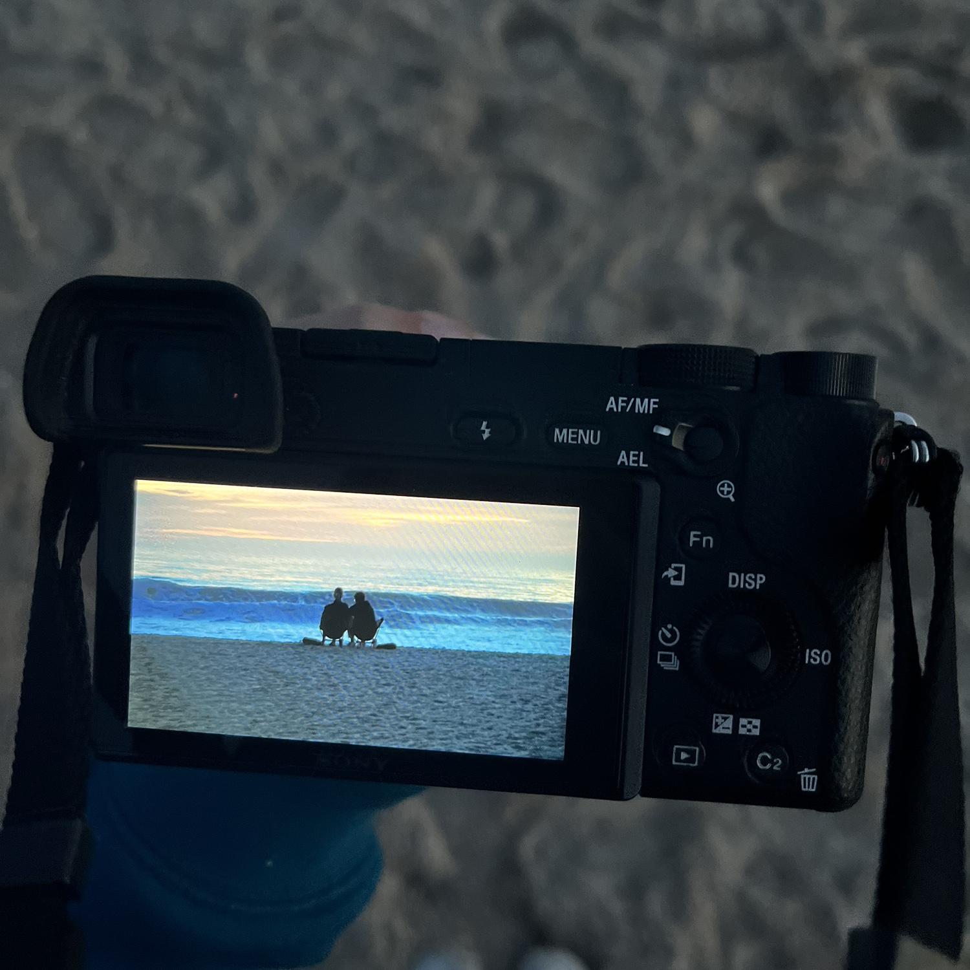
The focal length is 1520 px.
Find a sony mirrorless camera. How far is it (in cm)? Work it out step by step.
Pixel: (473, 551)
Endpoints: (30, 423), (874, 615)
Span in pixels = √((874 − 30)² + (615 − 423)²) = 866 px
Physical span ≈ 12.6 cm
Distance from the camera = focal length × physical span ÷ span in pixels = 1520 × 12.6 ÷ 866 = 22.1 cm
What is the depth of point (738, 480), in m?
0.22
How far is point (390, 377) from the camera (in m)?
0.22
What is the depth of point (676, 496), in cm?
22.2
